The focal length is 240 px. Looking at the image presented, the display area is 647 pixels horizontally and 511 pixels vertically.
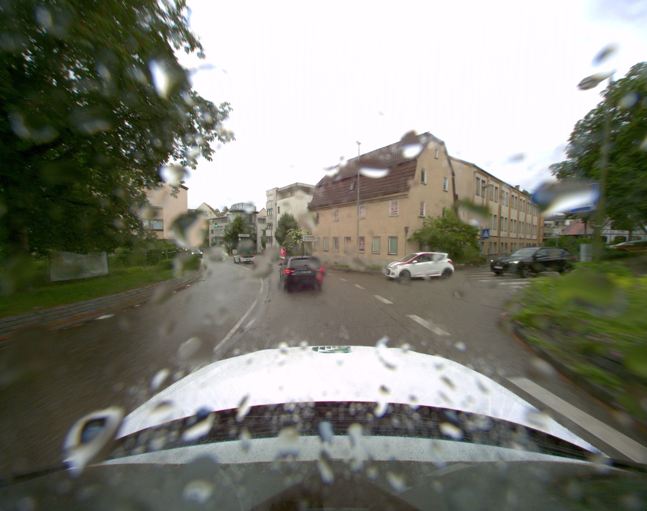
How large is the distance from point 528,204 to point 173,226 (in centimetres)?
5624

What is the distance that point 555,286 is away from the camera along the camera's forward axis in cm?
567

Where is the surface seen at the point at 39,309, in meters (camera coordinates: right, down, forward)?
(-6.79, 1.29, 5.69)

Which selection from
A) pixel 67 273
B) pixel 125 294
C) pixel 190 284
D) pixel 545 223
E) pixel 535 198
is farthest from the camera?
pixel 545 223

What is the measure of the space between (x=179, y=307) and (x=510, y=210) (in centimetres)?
4379

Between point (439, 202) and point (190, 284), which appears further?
point (439, 202)

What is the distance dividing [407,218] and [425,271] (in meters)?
7.08

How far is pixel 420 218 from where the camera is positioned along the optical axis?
66.3ft

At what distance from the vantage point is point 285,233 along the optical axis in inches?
1584

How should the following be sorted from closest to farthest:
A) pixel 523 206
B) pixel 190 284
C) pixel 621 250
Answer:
1. pixel 190 284
2. pixel 621 250
3. pixel 523 206

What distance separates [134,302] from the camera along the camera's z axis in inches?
325

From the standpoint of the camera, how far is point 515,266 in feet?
43.4

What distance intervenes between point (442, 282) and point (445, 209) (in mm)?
11841

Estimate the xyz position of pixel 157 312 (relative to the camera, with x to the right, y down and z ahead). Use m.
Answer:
(-4.98, 1.69, 7.05)

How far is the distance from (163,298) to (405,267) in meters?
11.4

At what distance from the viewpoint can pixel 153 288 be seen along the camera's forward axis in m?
10.2

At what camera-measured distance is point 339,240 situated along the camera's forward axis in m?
25.3

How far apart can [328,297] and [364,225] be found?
48.5ft

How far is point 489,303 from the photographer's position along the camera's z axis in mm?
7153

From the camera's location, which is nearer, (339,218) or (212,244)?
(339,218)

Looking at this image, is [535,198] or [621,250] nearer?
[621,250]

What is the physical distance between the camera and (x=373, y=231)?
21.9 meters

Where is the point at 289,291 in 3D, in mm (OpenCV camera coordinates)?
(-1560, 1515, 9913)
